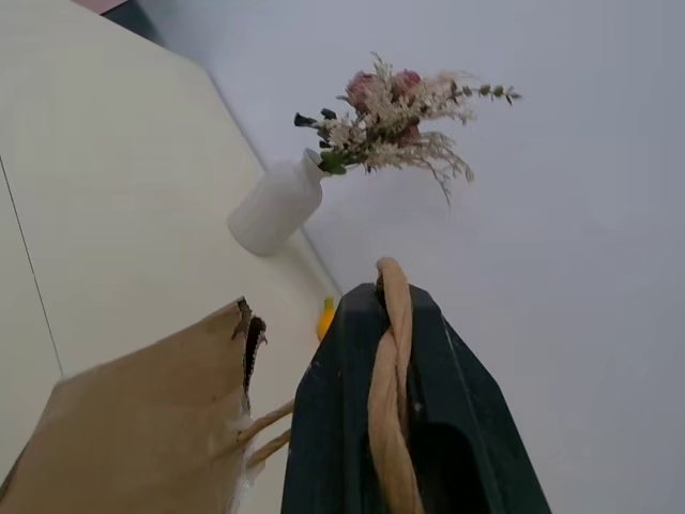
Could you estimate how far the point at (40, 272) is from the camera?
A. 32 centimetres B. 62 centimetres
A.

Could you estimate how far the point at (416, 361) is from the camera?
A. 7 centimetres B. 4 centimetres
A.

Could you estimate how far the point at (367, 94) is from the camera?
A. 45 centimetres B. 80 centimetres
A.

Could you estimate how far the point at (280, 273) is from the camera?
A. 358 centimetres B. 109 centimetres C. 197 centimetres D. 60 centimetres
D.

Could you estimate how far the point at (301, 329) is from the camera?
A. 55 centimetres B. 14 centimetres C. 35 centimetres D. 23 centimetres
A.

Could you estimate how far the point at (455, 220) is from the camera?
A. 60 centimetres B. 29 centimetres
A.

